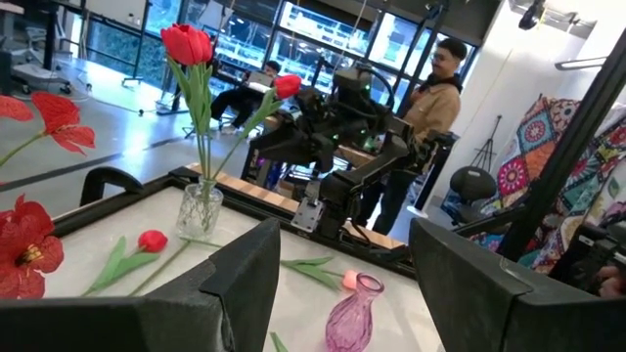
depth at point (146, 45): 4.47 m.
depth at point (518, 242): 0.63 m.
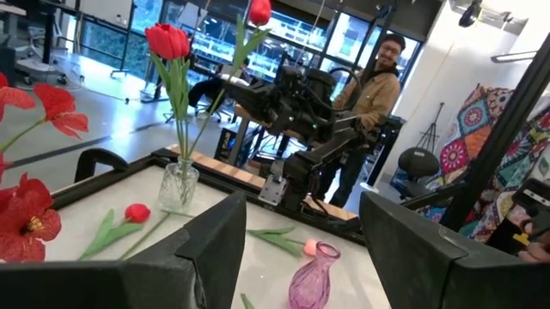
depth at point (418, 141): 4.46 m.
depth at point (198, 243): 0.07 m.
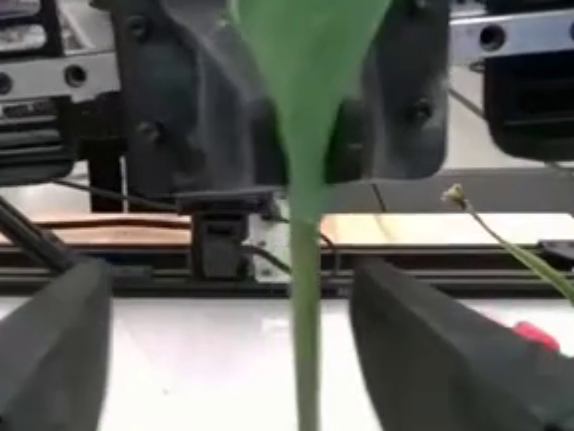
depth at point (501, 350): 0.08 m.
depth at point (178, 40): 0.14 m.
